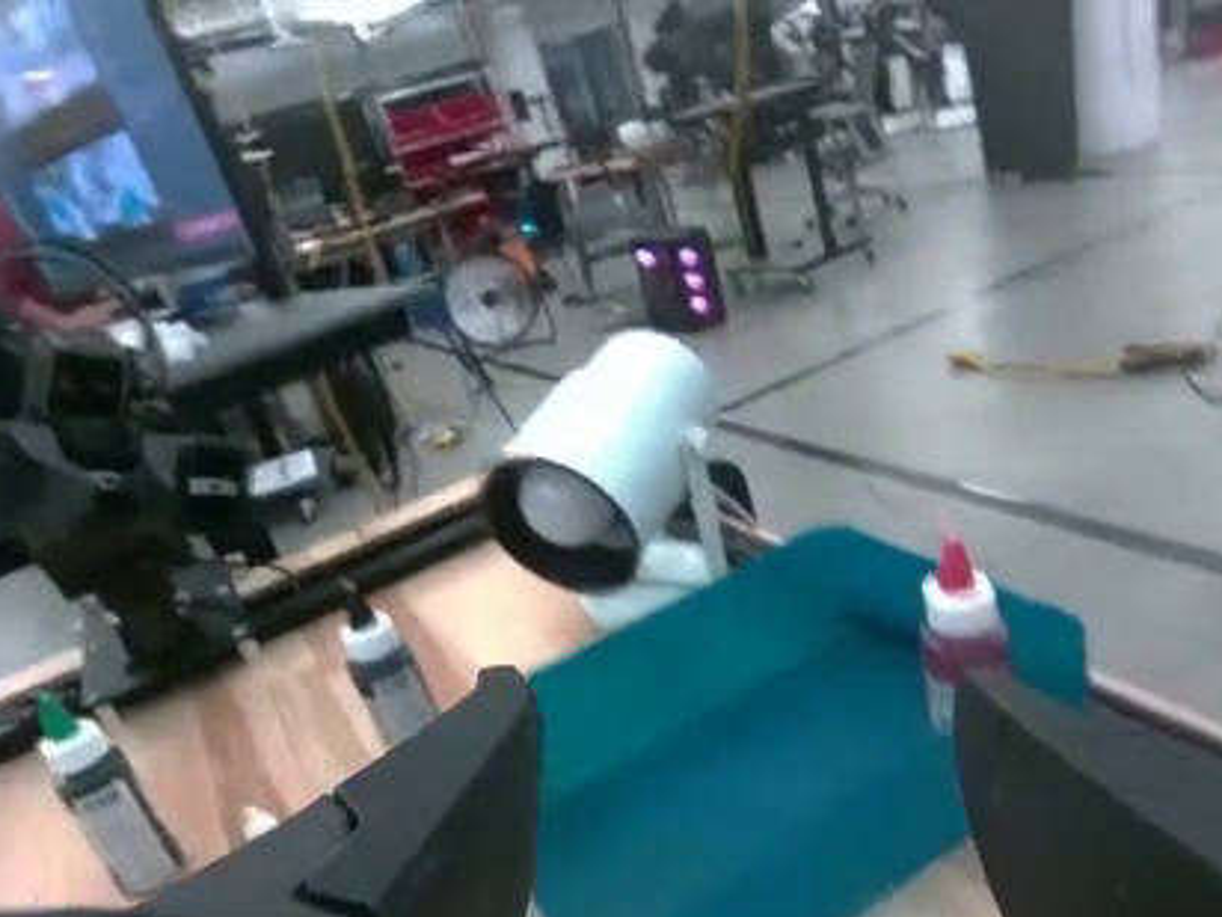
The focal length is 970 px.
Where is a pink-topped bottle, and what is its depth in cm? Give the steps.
Location: (962, 597)
Edge pixels: (924, 637), (1004, 630)
Span in pixels = sqrt((1004 - 924)^2 + (637 - 630)^2) = 80 px
True span ≈ 3.2 cm
Distance from the camera = focal length * true span / span in pixels = 970 * 3.2 / 80 = 38.8 cm
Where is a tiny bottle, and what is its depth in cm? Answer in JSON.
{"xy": [93, 773], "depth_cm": 48.1}
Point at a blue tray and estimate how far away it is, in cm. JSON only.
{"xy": [751, 781], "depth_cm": 46.9}
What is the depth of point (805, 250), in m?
4.865
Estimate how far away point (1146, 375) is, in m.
3.005
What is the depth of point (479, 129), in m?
4.527
